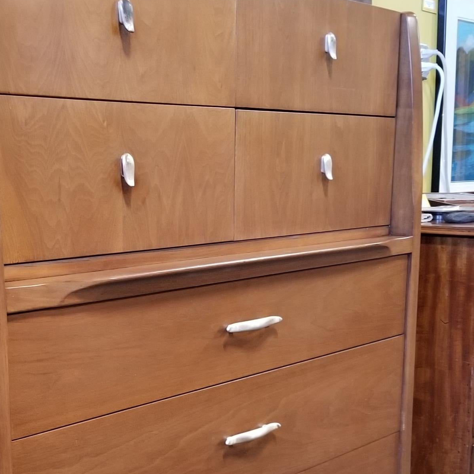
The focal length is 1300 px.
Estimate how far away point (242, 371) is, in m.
2.02
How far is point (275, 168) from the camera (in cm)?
202.6
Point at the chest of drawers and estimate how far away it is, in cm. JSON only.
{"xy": [86, 320], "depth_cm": 176.2}
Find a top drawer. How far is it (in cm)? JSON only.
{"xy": [84, 23], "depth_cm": 171.3}
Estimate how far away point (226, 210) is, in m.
1.96
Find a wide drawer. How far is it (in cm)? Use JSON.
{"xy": [190, 338], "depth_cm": 191.7}
